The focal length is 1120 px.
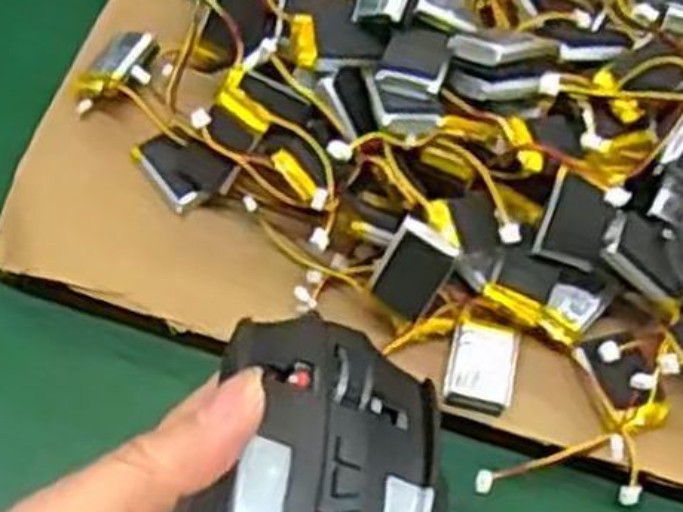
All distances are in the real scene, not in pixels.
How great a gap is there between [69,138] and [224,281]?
0.079m

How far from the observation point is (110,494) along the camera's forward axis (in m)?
0.234

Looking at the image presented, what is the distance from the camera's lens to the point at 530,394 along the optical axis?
366mm

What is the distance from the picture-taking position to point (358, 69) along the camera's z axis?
379 mm

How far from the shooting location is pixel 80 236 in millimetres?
376

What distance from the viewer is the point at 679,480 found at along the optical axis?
1.164ft

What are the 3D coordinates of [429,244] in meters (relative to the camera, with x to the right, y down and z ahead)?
(0.026, -0.003, 0.346)

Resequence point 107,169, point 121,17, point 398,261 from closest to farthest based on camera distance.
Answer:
point 398,261
point 107,169
point 121,17

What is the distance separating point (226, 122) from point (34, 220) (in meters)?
0.074

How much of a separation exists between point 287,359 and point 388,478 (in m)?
0.041

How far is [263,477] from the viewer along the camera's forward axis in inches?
10.16

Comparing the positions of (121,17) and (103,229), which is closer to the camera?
(103,229)

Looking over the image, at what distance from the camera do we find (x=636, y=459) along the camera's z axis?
1.162 ft

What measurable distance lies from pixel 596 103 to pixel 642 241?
0.162ft

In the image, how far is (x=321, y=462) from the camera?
10.47 inches

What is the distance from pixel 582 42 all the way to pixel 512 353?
0.108m

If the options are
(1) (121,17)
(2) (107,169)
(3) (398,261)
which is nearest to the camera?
(3) (398,261)

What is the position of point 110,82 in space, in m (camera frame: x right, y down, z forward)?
(-0.081, -0.061, 0.393)

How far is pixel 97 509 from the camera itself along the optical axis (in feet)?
0.763

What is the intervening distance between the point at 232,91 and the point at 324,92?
30mm

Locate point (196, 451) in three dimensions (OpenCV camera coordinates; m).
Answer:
(-0.031, 0.043, 0.241)
